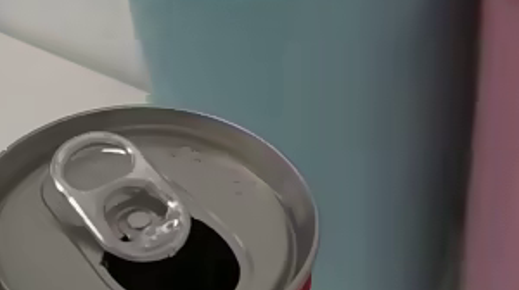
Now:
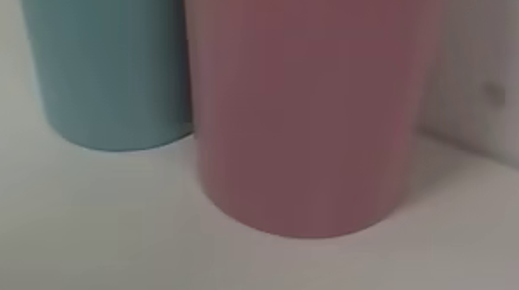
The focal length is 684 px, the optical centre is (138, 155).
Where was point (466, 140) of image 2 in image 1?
out of view
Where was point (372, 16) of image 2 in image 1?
out of view
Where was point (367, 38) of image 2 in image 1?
out of view
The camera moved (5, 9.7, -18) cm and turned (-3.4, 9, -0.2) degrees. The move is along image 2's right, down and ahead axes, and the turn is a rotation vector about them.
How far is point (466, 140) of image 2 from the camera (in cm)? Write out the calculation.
In image 1: out of view, so can't triangulate
Depth ≈ 50.6 cm
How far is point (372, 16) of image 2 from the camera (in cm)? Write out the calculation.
In image 1: out of view, so can't triangulate
Depth ≈ 34.6 cm
